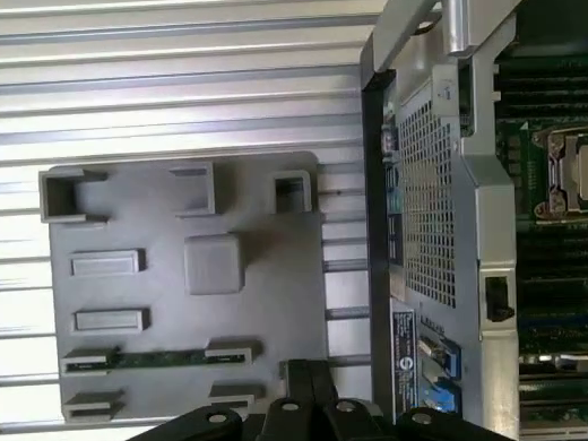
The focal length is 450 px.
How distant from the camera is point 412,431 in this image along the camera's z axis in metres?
0.097

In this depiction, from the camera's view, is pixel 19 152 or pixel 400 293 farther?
pixel 19 152

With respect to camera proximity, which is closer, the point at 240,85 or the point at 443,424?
the point at 443,424

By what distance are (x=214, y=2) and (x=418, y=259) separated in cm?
26.2

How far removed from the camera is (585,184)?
347mm

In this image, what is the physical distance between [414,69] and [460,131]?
8.4 centimetres

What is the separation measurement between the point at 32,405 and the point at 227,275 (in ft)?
0.852

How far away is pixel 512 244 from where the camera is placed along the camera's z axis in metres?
0.197

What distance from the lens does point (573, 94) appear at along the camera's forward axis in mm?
355

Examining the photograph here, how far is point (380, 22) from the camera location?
0.293 m

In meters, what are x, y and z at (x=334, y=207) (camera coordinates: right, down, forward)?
(0.032, -0.010, 0.366)

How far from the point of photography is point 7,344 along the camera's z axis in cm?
35.1

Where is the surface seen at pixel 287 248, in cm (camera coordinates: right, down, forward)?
(-0.5, 2.2, 35.8)

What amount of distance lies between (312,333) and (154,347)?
12.8cm

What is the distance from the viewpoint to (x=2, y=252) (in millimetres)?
352

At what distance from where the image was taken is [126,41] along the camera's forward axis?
362mm

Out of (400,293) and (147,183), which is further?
(147,183)

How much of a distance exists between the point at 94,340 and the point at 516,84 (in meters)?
0.388

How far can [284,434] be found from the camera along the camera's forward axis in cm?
9.2

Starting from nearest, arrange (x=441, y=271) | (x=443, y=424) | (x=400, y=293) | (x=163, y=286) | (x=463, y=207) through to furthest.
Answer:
(x=443, y=424) → (x=463, y=207) → (x=441, y=271) → (x=400, y=293) → (x=163, y=286)

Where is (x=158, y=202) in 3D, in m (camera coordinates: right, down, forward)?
(-0.108, -0.014, 0.351)

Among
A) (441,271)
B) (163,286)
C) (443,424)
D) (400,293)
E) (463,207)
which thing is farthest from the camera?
(163,286)

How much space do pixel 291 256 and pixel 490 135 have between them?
0.608ft
